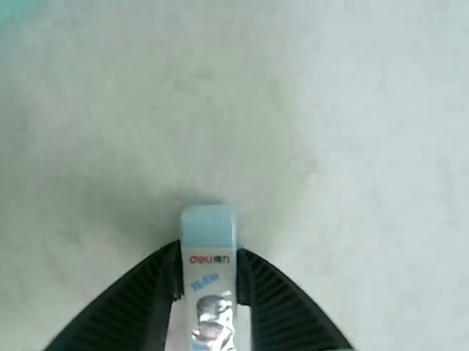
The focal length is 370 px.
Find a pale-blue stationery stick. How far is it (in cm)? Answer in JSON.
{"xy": [209, 288], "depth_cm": 12.3}
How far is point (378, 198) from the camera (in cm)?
13.8
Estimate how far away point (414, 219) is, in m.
0.141
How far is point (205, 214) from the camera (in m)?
0.121
